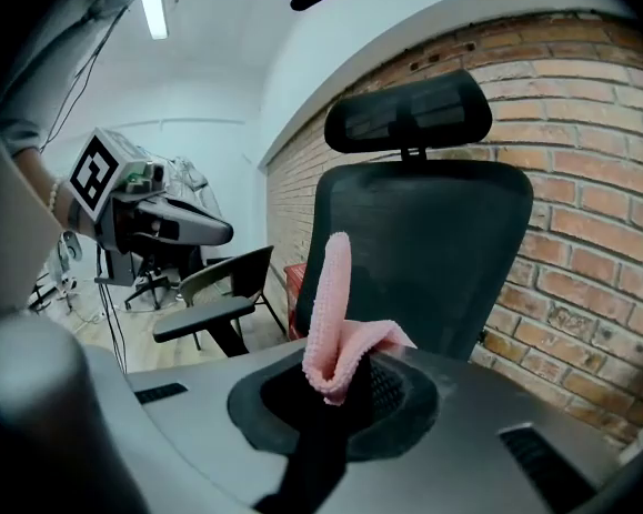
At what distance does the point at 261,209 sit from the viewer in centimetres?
261.6

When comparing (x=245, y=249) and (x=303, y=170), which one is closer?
(x=303, y=170)

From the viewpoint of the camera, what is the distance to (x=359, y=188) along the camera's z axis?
43.6 cm

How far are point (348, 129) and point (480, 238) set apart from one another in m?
0.39

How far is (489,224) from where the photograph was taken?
22.1 centimetres

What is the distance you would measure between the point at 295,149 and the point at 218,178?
5.297ft

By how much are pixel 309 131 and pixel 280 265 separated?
4.588 ft

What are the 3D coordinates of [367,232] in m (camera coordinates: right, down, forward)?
(0.114, -0.061, 0.410)

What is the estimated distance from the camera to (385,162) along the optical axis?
0.40m

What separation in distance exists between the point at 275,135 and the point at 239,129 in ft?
4.95

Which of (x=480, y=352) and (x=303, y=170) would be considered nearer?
(x=480, y=352)

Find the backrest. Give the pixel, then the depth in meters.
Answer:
(433, 255), 0.297 meters

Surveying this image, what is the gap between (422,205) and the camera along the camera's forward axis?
0.32 meters

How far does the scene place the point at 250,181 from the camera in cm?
241.9

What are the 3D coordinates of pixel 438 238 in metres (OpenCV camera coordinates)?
(0.235, -0.037, 0.293)

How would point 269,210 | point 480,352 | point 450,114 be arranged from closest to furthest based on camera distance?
point 450,114 < point 480,352 < point 269,210

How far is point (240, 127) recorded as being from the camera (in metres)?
2.08

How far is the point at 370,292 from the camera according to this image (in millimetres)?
382
